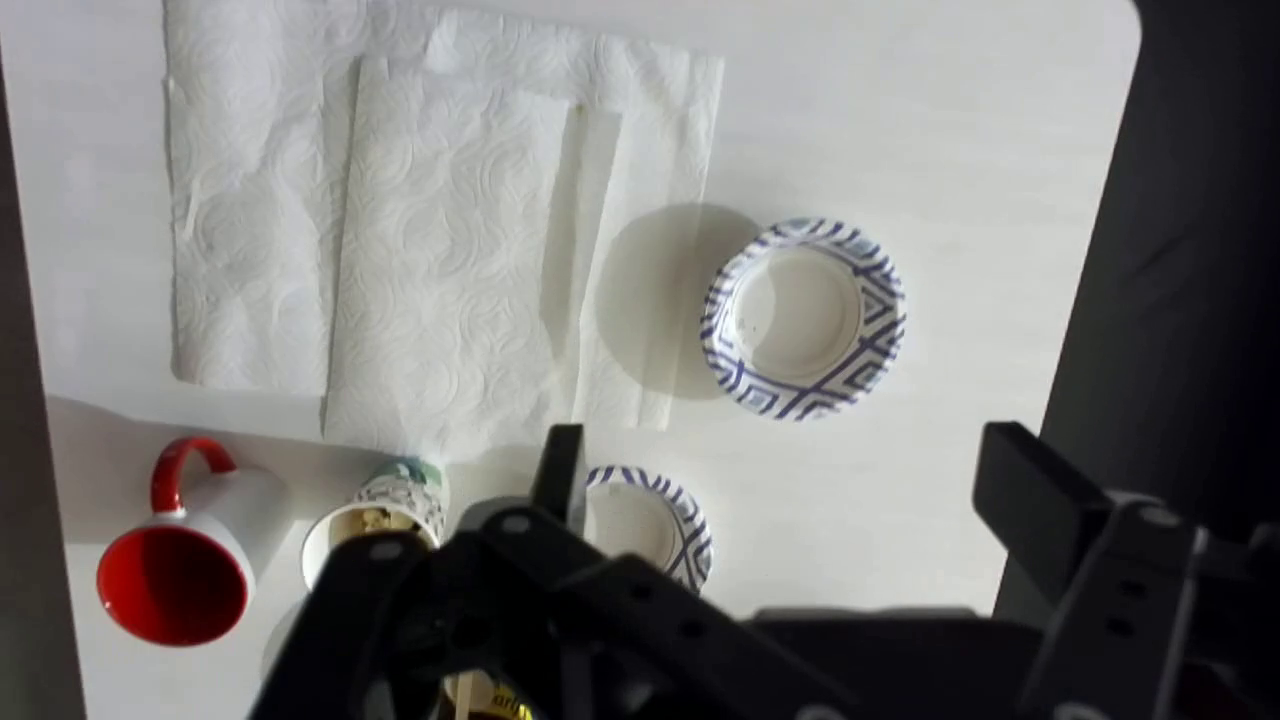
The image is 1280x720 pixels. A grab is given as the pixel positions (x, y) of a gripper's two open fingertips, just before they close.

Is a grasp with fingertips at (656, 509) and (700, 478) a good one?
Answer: Yes

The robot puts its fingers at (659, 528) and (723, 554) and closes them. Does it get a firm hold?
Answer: Yes

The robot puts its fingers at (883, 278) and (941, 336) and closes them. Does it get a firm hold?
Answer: No

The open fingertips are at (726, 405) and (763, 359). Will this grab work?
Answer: Yes

